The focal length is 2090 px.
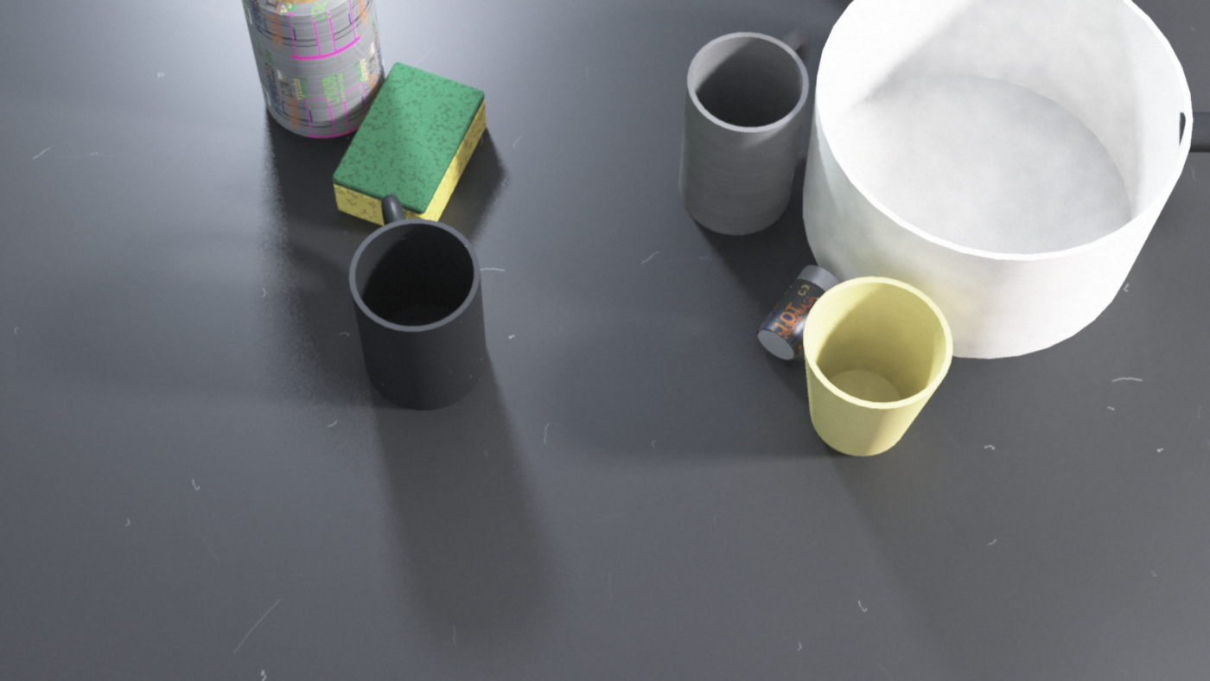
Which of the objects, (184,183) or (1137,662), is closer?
(1137,662)

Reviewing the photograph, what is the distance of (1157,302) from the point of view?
119.3 cm

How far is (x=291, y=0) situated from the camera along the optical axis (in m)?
1.120

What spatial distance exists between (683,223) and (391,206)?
0.605 feet

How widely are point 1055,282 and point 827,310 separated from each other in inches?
4.74

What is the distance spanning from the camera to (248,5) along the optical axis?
3.745 feet

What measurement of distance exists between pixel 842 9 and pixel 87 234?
473mm

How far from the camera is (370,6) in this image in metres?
1.164

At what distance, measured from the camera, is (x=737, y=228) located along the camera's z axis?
3.952ft

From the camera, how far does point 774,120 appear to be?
1.203 meters

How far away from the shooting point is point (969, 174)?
48.33 inches

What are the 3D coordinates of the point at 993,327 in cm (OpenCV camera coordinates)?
(21.2, -0.7, 114.0)

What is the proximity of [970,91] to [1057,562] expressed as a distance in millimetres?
302

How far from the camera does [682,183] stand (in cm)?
120.7

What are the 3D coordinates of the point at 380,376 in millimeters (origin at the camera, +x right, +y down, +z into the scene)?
(-122, 19, 1136)

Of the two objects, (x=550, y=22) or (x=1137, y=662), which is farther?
(x=550, y=22)

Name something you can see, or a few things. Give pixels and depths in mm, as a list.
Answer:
- sponge (410,145): 1195 mm

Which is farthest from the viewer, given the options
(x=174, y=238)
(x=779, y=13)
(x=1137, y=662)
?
(x=779, y=13)
